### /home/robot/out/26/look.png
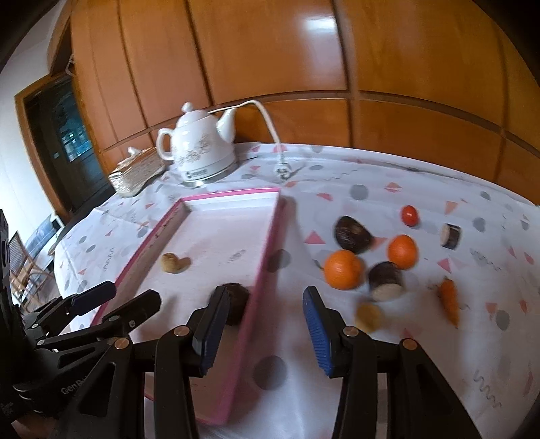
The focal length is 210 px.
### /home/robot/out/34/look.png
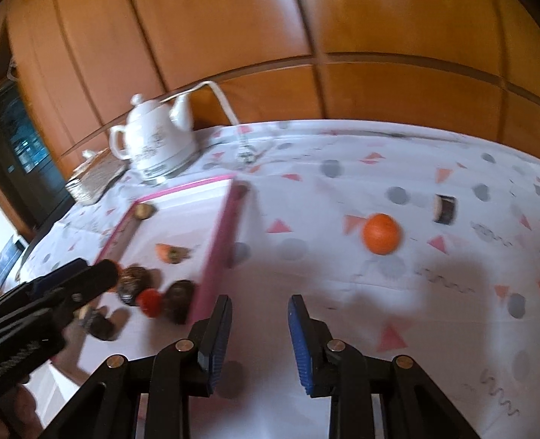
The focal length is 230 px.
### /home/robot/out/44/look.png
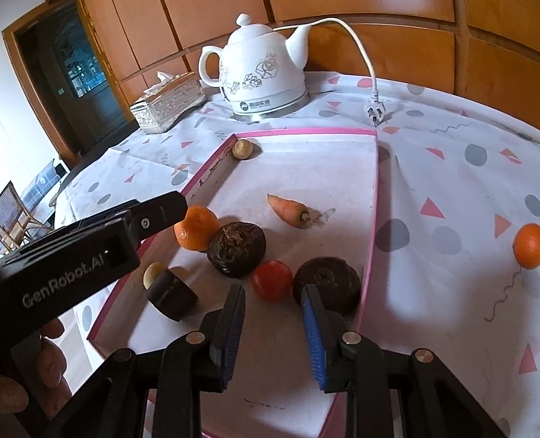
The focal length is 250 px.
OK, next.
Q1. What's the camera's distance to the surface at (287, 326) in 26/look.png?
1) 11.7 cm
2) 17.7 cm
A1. 2

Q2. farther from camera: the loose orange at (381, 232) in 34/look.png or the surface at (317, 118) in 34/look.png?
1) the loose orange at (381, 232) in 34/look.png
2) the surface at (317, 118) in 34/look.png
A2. 2

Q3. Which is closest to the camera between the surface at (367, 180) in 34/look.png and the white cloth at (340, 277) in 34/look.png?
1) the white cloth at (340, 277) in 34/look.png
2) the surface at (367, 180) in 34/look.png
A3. 1

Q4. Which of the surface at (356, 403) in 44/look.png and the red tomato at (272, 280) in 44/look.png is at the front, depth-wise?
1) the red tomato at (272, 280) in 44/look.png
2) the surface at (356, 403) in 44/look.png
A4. 2

